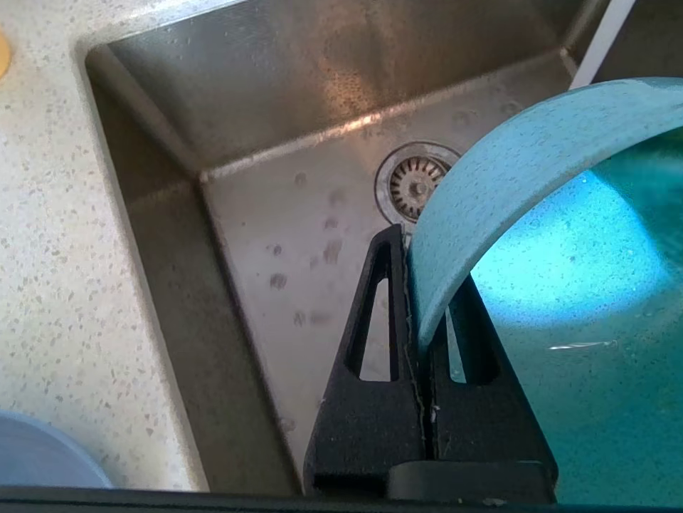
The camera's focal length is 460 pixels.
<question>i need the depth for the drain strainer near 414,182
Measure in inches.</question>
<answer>20.0 in.</answer>
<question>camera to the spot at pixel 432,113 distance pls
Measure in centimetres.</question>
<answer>50.5 cm.</answer>
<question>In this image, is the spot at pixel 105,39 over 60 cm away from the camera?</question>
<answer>Nope.</answer>
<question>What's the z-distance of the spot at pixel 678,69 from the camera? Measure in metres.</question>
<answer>0.401 m.</answer>
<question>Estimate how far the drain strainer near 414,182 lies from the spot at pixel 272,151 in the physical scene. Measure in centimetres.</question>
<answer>15.7 cm.</answer>
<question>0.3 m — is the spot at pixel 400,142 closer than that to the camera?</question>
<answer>Nope.</answer>
